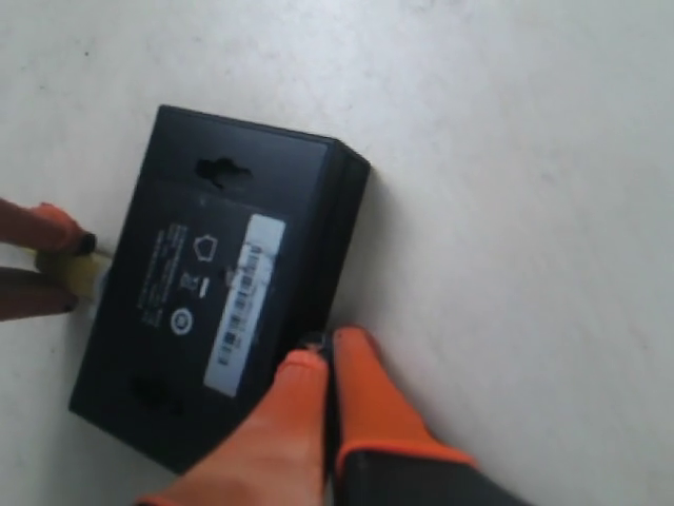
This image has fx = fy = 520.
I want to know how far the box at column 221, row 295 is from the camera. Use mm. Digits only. 112
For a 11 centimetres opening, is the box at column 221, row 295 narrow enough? yes
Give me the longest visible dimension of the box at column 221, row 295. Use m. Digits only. 0.078
